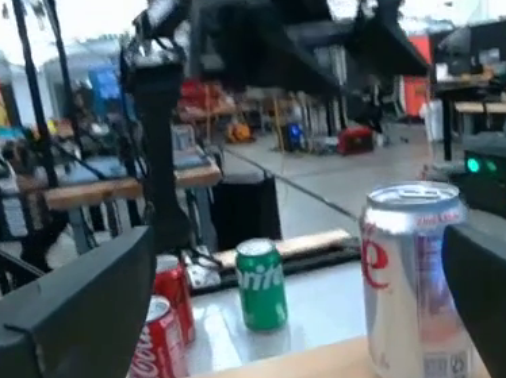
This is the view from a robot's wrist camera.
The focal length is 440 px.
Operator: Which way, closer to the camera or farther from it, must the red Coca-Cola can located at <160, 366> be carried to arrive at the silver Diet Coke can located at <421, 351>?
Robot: closer
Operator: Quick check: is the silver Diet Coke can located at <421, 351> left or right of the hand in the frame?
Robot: right
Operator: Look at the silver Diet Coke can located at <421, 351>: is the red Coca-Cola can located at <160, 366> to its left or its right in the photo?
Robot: left
